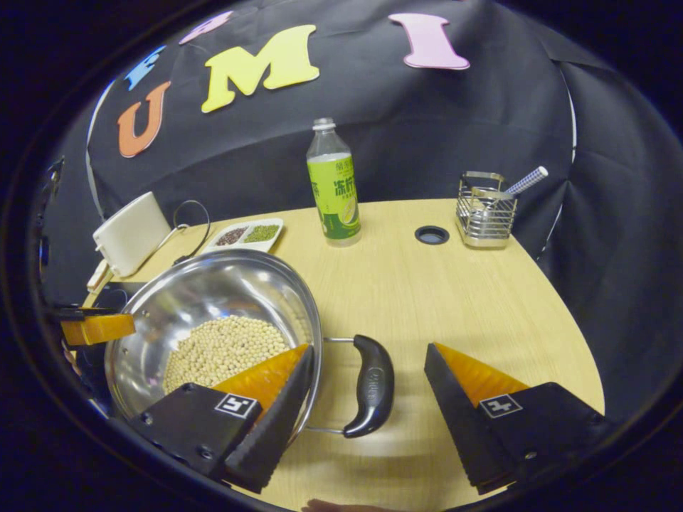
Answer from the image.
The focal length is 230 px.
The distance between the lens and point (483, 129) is 425 mm.
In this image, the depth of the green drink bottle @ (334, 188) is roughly 301 mm.
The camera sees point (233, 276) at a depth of 240 mm.
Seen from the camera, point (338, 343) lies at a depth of 213 mm.
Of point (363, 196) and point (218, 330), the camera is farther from point (363, 196).
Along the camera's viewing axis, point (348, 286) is 280 mm out.
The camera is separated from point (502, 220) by 267 mm.
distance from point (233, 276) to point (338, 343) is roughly 143 mm
